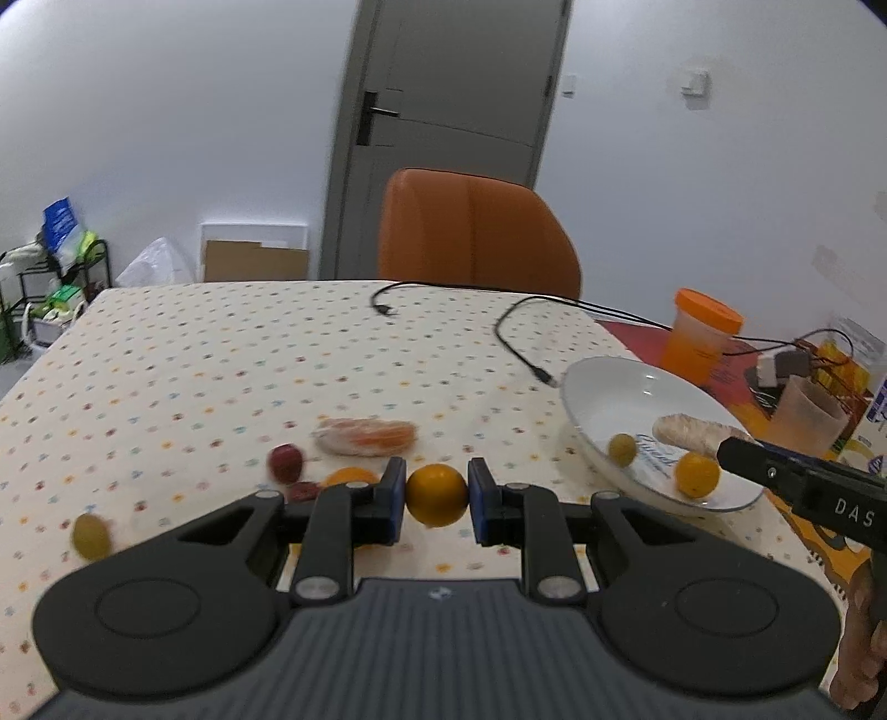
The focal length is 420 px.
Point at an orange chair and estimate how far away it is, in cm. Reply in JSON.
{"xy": [477, 233], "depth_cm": 76.7}
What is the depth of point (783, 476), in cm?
13.4
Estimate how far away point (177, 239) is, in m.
1.435
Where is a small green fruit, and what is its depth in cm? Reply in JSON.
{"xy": [622, 449], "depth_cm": 29.5}
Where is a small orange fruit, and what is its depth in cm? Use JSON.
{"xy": [437, 488], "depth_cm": 13.0}
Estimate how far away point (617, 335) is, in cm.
57.9
